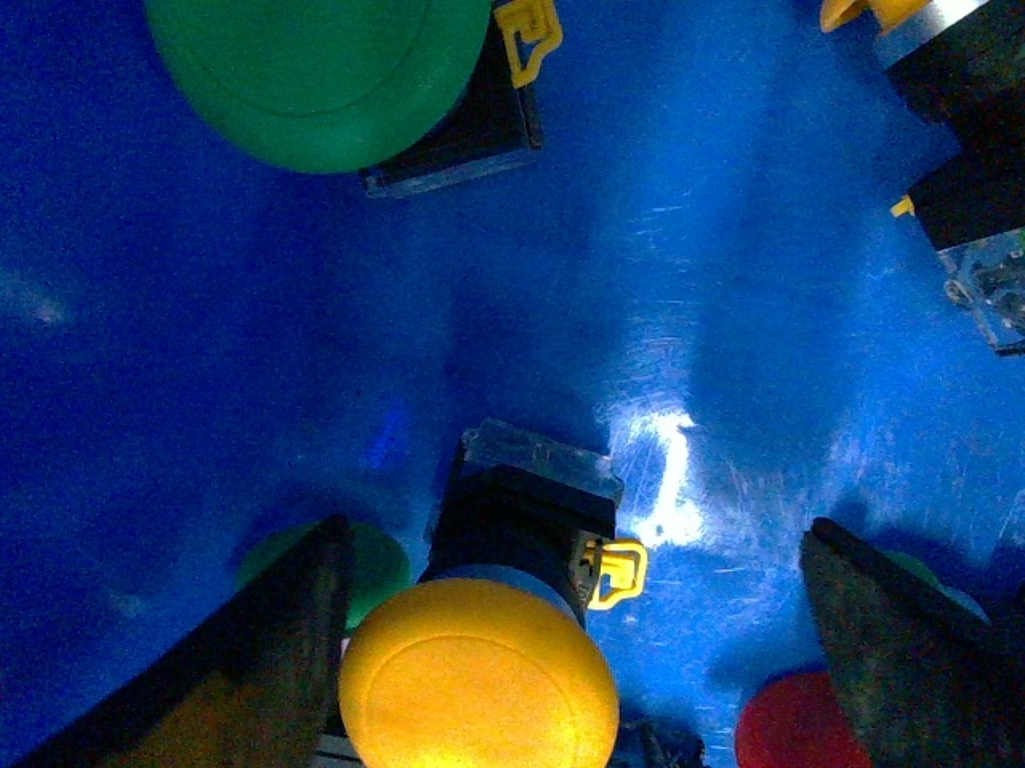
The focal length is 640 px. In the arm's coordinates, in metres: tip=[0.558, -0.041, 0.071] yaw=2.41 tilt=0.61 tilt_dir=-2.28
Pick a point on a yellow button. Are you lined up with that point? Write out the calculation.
Yellow button: pixel (479, 679)
Where the gripper would land, going straight down: (561, 517)
Error right in the image ≈ -0.013 m
Error up in the image ≈ -0.016 m
Image right, in the arm's axes = (cos(yaw), sin(yaw)) = (cos(2.41), sin(2.41)) = (-0.744, 0.668)
Image up, in the arm's axes = (-sin(yaw), cos(yaw)) = (-0.668, -0.744)
Move = error right × image right + error up × image up = -0.013 × (-0.744, 0.668) + (-0.016) × (-0.668, -0.744) = (0.020, 0.003) m
Goal = tip + move = (0.558, -0.041) + (0.020, 0.003) = (0.578, -0.038) m
Length of the move = √(0.020² + 0.003²) = 0.02022 m
Lined up (within 0.02 m)? 0.02022 ≥ 0.02, so no
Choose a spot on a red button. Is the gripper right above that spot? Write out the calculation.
Red button: pixel (793, 728)
Where the gripper would land, going straight down: (561, 517)
Error right in the image ≈ 0.055 m
Error up in the image ≈ -0.050 m
Image right, in the arm's axes = (cos(yaw), sin(yaw)) = (cos(2.41), sin(2.41)) = (-0.744, 0.668)
Image up, in the arm's axes = (-sin(yaw), cos(yaw)) = (-0.668, -0.744)
Move = error right × image right + error up × image up = 0.055 × (-0.744, 0.668) + (-0.050) × (-0.668, -0.744) = (-0.008, 0.074) m
Goal = tip + move = (0.558, -0.041) + (-0.008, 0.074) = (0.550, 0.033) m
Length of the move = √((-0.008)² + 0.074²) = 0.074 m
Lined up (within 0.02 m)? 0.074 ≥ 0.02, so no
